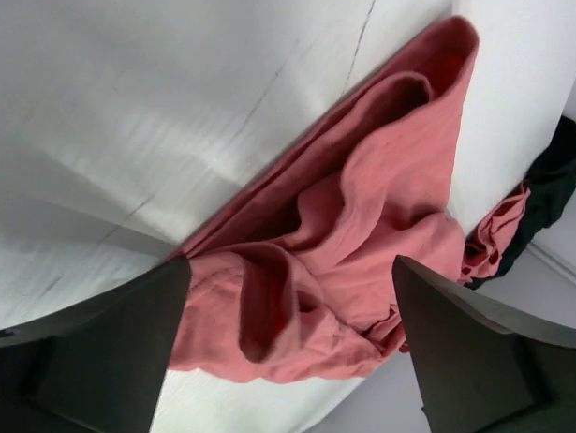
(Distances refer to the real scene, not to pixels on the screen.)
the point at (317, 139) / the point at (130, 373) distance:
10.6 centimeters.
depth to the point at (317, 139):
15.1 centimeters.
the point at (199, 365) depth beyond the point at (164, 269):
6.3 centimeters.
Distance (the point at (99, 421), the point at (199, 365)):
10.9 centimeters.
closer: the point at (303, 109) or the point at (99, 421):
The point at (99, 421).
